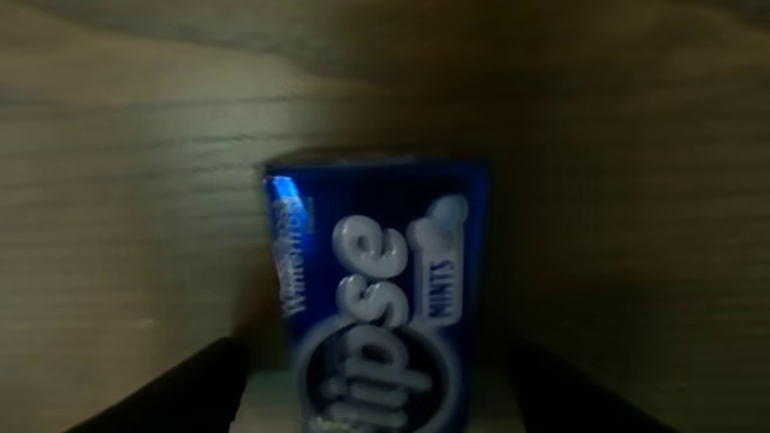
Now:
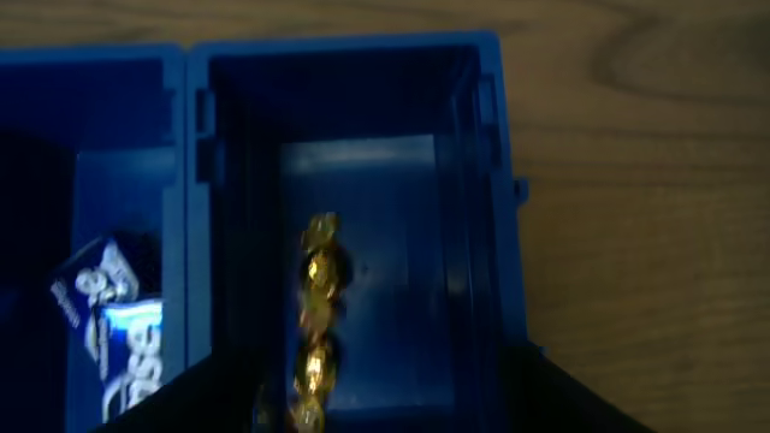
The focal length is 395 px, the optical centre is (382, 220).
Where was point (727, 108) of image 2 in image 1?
out of view
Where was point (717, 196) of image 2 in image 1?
out of view
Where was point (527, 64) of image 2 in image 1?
out of view
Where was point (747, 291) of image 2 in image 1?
out of view
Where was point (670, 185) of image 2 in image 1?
out of view
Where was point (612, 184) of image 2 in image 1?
out of view
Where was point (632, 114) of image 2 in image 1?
out of view
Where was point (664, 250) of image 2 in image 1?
out of view
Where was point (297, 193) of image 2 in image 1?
out of view
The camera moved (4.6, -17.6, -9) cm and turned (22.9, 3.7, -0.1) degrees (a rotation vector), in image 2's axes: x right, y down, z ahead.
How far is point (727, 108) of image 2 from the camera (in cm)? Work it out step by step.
In image 1: out of view, so can't triangulate
Depth ≈ 22.1 cm
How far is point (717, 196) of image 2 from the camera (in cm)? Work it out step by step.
In image 1: out of view, so can't triangulate
Depth ≈ 21.3 cm
